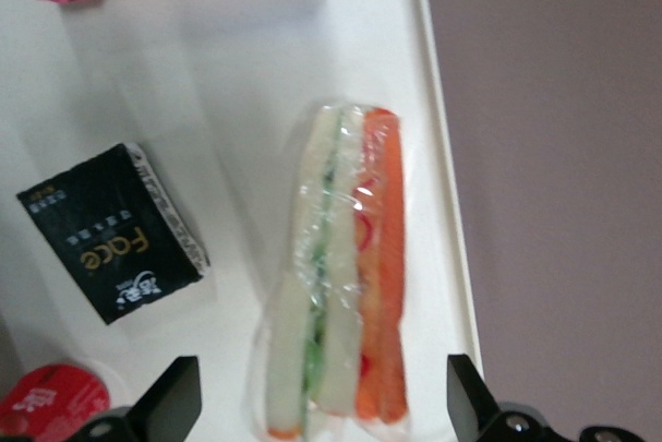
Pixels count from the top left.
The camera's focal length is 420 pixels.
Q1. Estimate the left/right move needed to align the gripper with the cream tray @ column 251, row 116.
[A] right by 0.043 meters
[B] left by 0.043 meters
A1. [B] left by 0.043 meters

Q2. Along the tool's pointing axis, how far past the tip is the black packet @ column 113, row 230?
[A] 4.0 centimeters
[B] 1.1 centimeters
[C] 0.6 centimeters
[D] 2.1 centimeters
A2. [A] 4.0 centimeters

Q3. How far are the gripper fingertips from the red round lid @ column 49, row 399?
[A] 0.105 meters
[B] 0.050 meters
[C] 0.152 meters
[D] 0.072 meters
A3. [C] 0.152 meters

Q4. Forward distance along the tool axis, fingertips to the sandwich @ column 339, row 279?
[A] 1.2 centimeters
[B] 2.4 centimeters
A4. [B] 2.4 centimeters

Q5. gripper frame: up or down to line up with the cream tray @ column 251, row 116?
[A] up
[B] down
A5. [A] up

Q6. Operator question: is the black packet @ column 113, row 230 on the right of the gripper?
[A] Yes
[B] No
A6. [B] No

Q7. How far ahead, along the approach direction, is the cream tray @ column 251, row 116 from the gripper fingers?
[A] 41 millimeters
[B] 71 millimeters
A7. [B] 71 millimeters

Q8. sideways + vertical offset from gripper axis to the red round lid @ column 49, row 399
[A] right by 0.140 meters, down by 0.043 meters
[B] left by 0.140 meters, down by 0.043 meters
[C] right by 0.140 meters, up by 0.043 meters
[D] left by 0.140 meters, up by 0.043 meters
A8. [B] left by 0.140 meters, down by 0.043 meters

